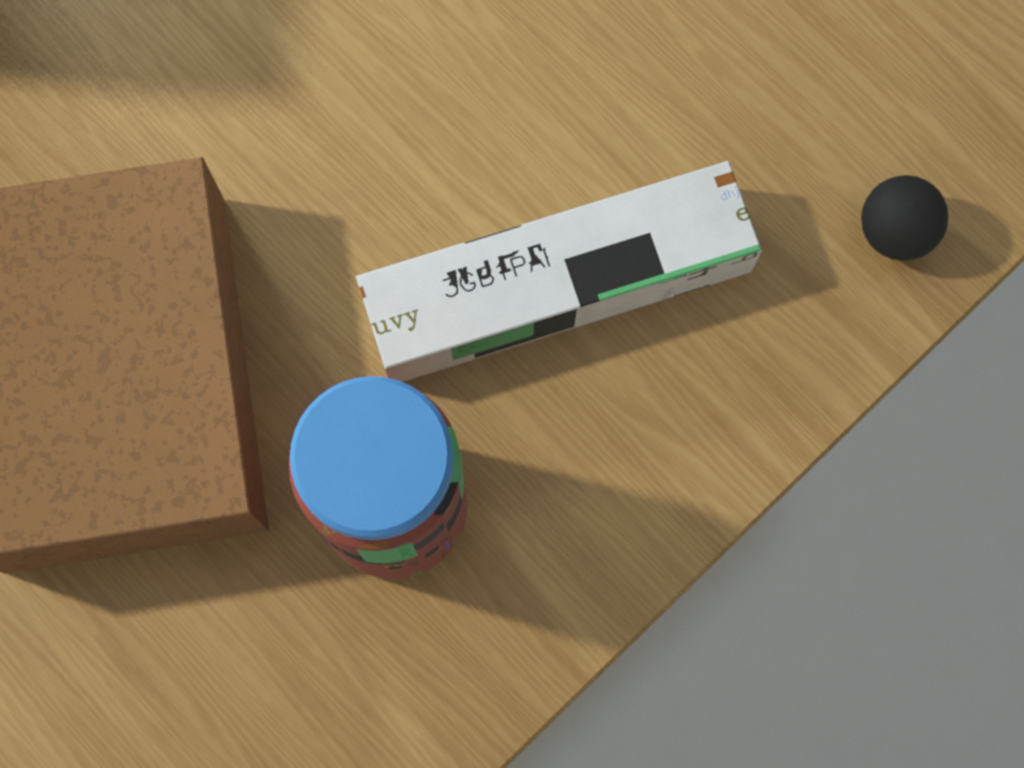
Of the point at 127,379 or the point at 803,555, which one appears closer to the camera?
the point at 127,379

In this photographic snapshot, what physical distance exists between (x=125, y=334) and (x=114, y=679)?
15.8 cm

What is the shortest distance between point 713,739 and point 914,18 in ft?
2.554

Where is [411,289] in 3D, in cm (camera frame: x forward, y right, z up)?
(77.6, -4.5, 4.3)

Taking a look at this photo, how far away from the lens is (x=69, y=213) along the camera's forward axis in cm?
75.9

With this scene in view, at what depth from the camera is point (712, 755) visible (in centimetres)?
145.3

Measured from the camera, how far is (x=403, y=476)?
65.5cm

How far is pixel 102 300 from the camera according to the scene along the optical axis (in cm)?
75.0

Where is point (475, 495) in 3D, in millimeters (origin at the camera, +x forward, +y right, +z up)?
(794, -17, -51)

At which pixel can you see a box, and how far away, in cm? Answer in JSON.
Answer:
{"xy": [559, 272], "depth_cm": 77.8}

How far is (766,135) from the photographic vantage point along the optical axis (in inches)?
32.73

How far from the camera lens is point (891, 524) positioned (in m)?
1.495

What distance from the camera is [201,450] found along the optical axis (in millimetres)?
736

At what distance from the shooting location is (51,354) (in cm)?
74.5

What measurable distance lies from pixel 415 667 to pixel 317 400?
0.559ft

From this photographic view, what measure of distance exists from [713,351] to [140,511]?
0.897 ft

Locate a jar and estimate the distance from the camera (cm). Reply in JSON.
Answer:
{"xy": [380, 476], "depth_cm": 65.5}

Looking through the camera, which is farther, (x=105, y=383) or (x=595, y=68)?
(x=595, y=68)

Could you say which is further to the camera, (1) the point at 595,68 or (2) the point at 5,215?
(1) the point at 595,68
